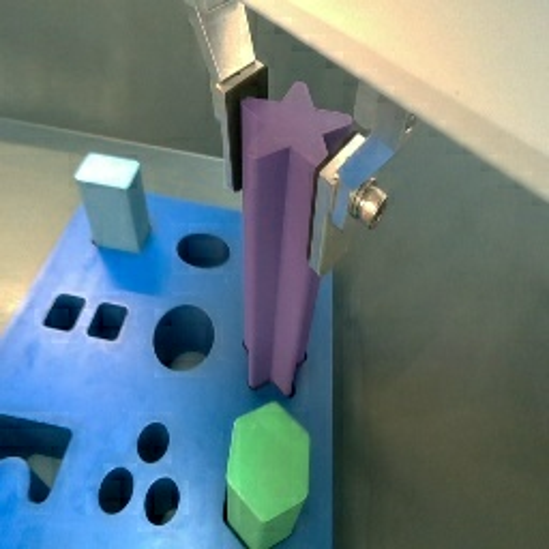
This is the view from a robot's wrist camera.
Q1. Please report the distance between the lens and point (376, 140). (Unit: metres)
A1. 0.102 metres.

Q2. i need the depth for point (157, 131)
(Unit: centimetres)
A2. 43.4 centimetres.

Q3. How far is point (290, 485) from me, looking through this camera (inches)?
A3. 5.7 inches.

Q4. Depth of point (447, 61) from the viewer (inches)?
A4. 2.5 inches.

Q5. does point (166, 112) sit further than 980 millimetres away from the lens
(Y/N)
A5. N.

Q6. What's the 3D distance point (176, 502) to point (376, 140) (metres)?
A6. 0.190 metres.

